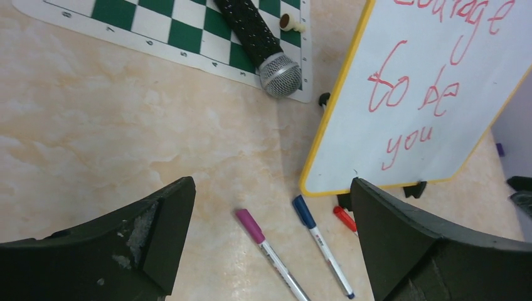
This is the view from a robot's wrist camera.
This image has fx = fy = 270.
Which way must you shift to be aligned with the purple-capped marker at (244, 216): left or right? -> left
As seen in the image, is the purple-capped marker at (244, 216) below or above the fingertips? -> below
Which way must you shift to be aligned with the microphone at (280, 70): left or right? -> right
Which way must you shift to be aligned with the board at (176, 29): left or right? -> left
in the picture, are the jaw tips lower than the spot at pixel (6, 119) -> yes
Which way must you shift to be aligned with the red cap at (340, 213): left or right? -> right
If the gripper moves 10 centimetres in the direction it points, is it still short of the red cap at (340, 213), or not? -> no
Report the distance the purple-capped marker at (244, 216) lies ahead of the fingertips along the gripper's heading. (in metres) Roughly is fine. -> 0.05
